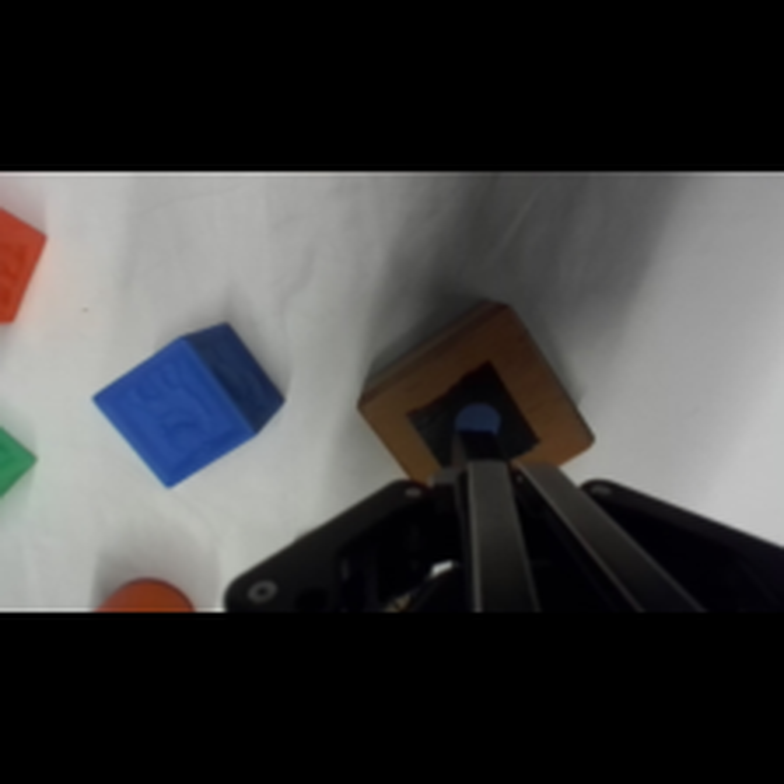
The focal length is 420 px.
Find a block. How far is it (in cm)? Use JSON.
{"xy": [204, 397], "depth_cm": 19.8}
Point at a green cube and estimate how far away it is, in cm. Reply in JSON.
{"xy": [15, 460], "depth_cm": 25.0}
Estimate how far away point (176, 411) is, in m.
0.201
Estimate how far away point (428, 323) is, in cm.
23.6
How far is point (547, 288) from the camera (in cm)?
23.1
